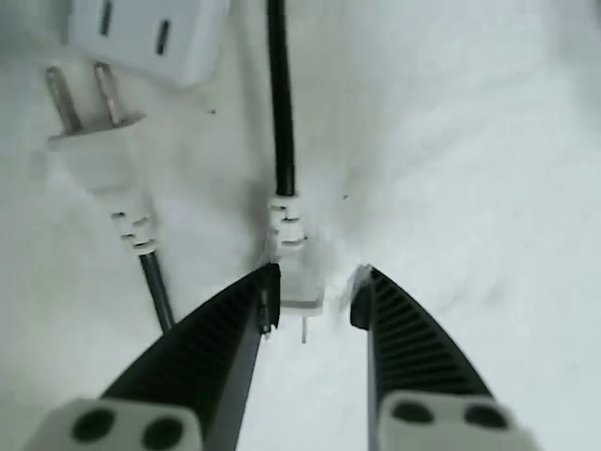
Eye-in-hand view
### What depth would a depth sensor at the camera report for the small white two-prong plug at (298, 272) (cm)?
13.3 centimeters

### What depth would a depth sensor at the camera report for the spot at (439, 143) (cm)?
12.2 centimeters

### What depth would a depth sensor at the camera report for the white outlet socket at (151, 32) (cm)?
9.7 centimeters

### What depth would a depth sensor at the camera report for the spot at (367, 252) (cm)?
13.8 centimeters

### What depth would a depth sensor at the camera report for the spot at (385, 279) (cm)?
12.0 centimeters

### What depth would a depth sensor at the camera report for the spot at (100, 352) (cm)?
15.7 centimeters

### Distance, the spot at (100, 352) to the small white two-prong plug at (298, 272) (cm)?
8.3 centimeters

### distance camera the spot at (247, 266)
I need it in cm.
14.1 centimeters

